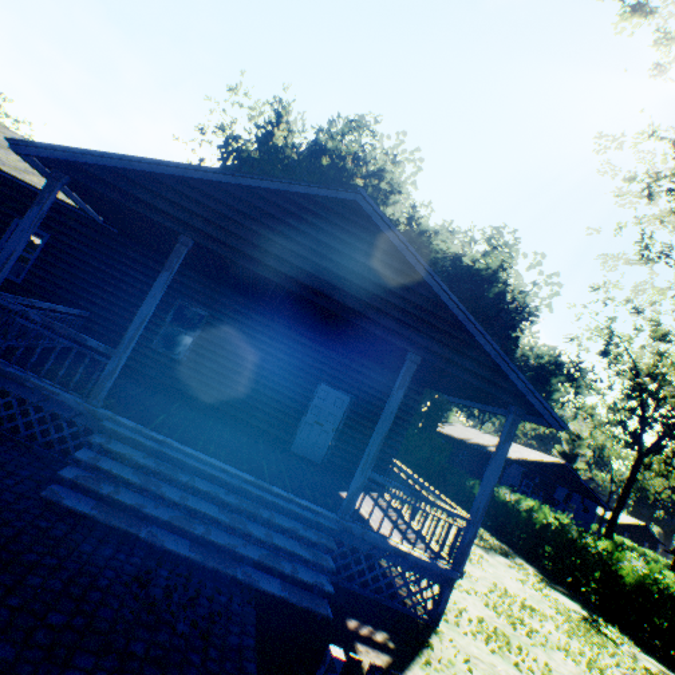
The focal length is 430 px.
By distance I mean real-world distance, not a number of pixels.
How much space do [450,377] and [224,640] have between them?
6.22 meters

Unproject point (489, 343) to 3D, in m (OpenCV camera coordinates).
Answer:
(2.93, 0.08, 8.43)

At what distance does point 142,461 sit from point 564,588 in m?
19.5

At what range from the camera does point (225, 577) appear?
656 cm

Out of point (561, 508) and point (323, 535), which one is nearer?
point (323, 535)

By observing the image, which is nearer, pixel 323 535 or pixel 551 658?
pixel 323 535

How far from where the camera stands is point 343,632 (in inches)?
267

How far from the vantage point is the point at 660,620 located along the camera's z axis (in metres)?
16.5

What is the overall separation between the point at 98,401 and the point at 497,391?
762 cm

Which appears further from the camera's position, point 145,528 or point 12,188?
point 12,188

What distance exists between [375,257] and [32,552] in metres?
6.88

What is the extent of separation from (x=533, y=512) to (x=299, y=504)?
67.3 ft

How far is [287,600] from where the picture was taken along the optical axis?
654 centimetres

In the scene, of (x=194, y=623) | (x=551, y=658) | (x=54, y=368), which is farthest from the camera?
(x=551, y=658)

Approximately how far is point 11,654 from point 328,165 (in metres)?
44.4

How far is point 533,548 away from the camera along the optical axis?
23.0m

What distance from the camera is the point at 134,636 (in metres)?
4.60

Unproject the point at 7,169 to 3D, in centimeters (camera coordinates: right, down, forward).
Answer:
(-862, -440, 1055)

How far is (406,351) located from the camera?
8.87m

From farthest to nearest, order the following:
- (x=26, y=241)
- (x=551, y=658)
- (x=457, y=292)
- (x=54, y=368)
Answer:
(x=457, y=292) → (x=551, y=658) → (x=54, y=368) → (x=26, y=241)

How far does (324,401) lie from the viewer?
13.4 meters

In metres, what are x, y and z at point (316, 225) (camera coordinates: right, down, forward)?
(-0.42, -2.24, 8.32)

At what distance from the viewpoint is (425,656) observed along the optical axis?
737cm
